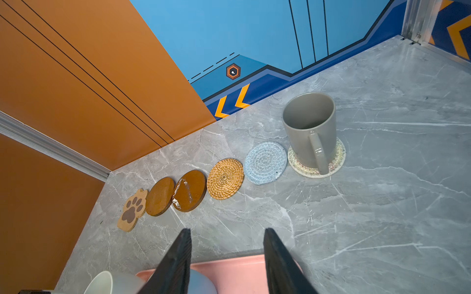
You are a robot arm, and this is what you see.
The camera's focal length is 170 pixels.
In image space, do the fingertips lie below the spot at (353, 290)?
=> no
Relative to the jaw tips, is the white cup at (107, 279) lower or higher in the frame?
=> lower
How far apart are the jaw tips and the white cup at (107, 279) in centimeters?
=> 35.5
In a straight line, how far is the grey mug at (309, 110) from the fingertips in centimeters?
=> 27.0
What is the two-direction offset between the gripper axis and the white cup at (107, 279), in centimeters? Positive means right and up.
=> -22.2, -25.7
